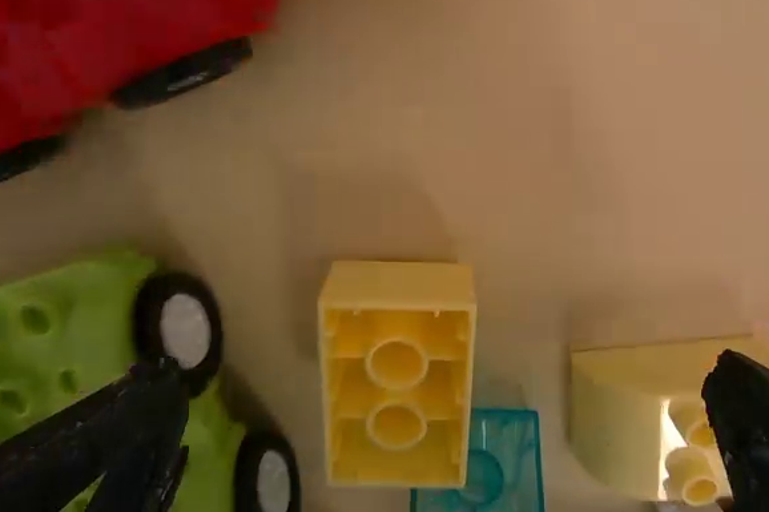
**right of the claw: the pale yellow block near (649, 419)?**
yes

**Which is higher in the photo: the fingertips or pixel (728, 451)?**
the fingertips

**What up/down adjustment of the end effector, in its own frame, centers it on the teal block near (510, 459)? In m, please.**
down: 0.044 meters

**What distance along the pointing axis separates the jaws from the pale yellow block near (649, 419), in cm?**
1.7 centimeters

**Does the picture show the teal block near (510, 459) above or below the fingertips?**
below

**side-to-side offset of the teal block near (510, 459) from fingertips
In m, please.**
right: 0.019 meters

